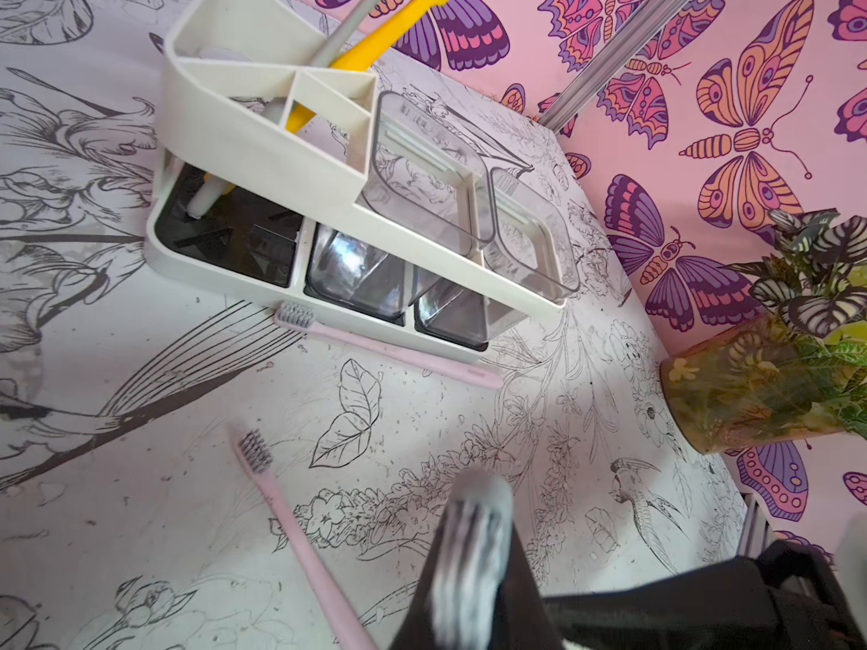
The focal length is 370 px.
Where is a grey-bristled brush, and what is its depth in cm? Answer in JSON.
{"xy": [479, 508], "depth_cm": 6.7}
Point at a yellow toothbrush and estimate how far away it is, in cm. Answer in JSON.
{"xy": [356, 60], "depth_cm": 17.5}
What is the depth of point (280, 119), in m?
0.156
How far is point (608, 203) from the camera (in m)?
0.718
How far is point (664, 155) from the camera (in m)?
0.640
